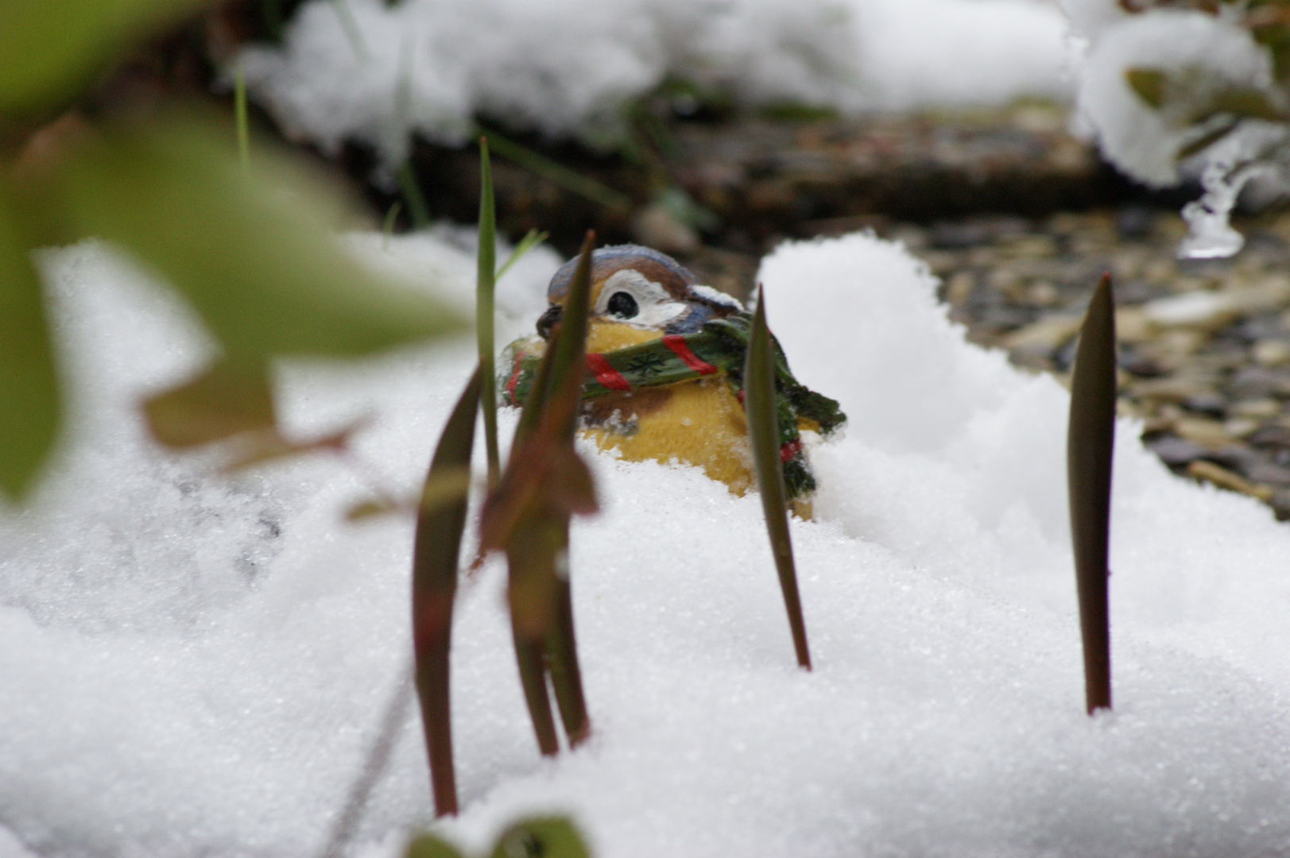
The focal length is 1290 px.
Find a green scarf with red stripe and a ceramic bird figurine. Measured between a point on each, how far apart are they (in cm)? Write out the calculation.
Green scarf with red stripe: pixel (689, 367), depth ≈ 35.0 cm
Ceramic bird figurine: pixel (671, 370), depth ≈ 35.0 cm
Gap in the image plane ≈ 0.5 cm
Depth gap = 35.0 − 35.0 = 0.0 cm
Distance = √(gap in the image plane² + depth gap²) = √(0.5² + 0.0²) = 0.5 cm
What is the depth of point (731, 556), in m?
0.31
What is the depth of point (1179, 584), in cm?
38.6
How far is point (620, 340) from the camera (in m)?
0.36
